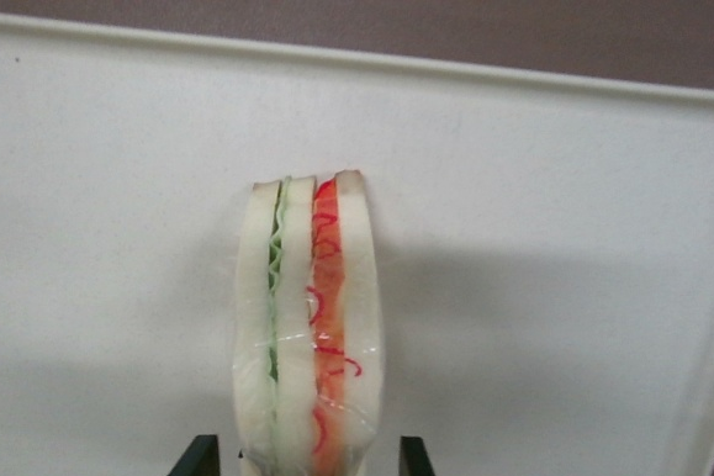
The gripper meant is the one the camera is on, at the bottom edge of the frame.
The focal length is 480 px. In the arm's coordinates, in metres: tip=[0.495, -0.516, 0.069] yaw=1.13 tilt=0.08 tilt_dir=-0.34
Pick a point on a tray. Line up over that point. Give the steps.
Tray: at (556, 212)
Spot straight below the gripper: (311, 455)
Error right in the picture ≈ 0.106 m
Error up in the picture ≈ 0.076 m
Picture right, in the arm's axes = (cos(yaw), sin(yaw)) = (cos(1.13), sin(1.13)) = (0.427, 0.904)
Picture up, in the arm's axes = (-sin(yaw), cos(yaw)) = (-0.904, 0.427)
Move = error right · picture right + error up · picture up = 0.106 · (0.427, 0.904) + 0.076 · (-0.904, 0.427) = (-0.023, 0.128) m
Target = tip + move = (0.495, -0.516) + (-0.023, 0.128) = (0.472, -0.388) m
Length of the move = √((-0.023)² + 0.128²) = 0.130 m
Lined up before the move (within 0.02 m)? 0.130 ≥ 0.02, so no
